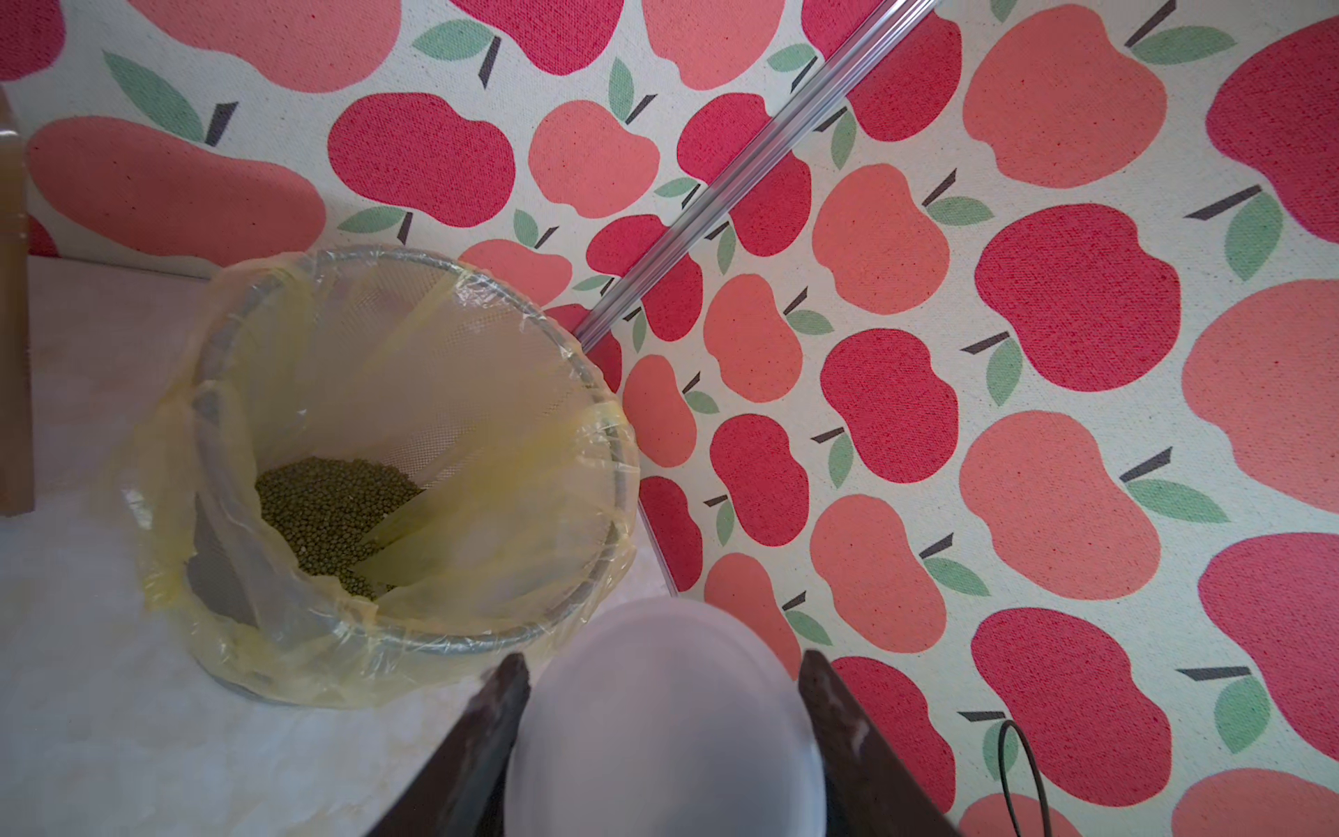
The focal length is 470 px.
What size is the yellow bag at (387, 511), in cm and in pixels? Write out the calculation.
Real size: about 21.3 cm
Edge pixels: (319, 251), (432, 682)
Size in pixels = sqrt((432 - 319)^2 + (682 - 251)^2) = 446 px
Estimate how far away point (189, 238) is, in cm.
44.4
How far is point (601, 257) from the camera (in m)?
0.74
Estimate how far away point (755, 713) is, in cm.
8.3
